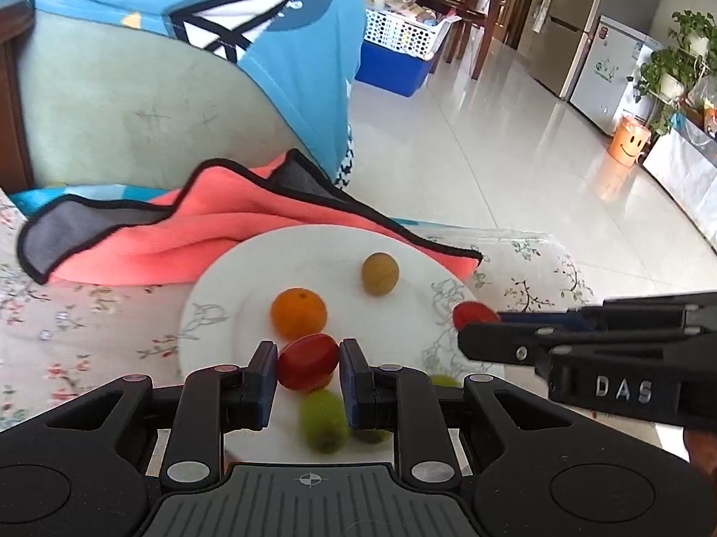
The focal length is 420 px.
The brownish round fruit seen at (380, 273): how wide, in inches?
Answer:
Probably around 1.1 in.
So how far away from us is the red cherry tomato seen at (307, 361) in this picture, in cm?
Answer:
13.7 cm.
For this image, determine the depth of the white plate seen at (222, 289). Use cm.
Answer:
26.3 cm from the camera.
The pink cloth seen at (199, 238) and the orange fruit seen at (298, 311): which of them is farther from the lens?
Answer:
I'd go with the pink cloth.
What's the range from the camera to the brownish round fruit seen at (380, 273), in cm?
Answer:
The brownish round fruit seen at (380, 273) sits about 28.3 cm away.
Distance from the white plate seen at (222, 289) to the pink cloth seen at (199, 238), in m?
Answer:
~0.046 m
